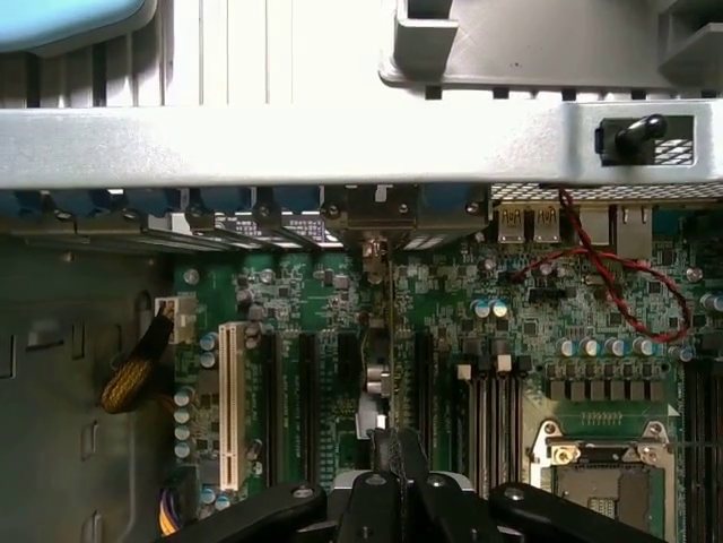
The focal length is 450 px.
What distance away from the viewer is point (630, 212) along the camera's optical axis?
0.681 feet

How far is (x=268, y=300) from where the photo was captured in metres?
0.244

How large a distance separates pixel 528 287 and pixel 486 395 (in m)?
0.062

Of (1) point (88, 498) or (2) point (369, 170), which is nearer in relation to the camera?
(2) point (369, 170)

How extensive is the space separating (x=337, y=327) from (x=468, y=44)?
0.177m

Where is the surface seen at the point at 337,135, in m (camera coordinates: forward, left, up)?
(0.090, 0.005, 0.029)

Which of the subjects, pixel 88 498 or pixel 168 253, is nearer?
pixel 88 498

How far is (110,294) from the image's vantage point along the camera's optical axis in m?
0.200

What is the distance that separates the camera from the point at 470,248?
240mm

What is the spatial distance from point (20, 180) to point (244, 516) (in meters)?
0.084

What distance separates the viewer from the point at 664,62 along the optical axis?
0.801ft

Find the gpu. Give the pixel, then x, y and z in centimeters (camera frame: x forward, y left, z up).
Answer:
(379, 339), at (18.1, -0.8, -2.6)

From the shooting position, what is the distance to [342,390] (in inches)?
9.54

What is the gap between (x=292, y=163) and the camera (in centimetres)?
9.0

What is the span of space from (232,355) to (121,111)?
0.529 feet

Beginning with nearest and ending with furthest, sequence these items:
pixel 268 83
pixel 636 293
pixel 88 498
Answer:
1. pixel 88 498
2. pixel 636 293
3. pixel 268 83

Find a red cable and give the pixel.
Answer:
[615, 289]

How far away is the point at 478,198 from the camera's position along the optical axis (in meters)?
0.130

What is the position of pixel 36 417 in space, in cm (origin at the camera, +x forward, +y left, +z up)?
(15.5, 11.4, -5.0)
